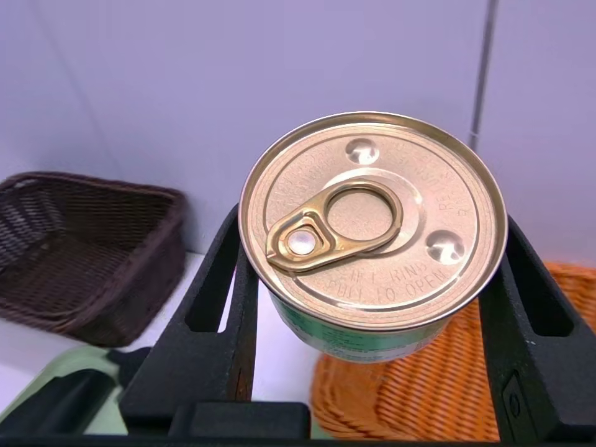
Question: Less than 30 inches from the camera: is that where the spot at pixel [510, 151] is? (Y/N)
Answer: Y

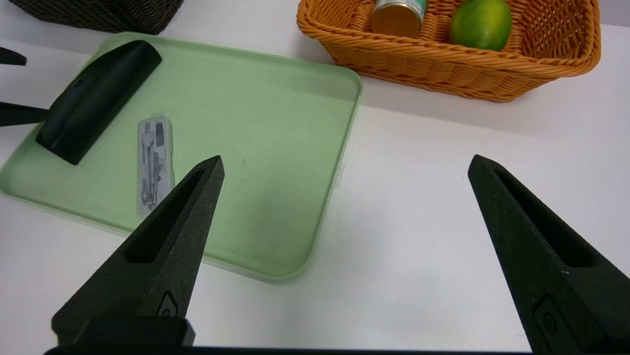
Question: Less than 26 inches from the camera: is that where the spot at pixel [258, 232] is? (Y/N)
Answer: Y

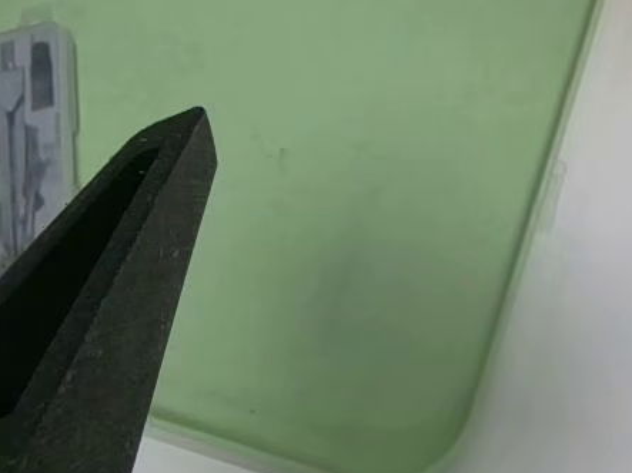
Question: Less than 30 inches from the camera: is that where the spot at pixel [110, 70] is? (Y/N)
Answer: Y

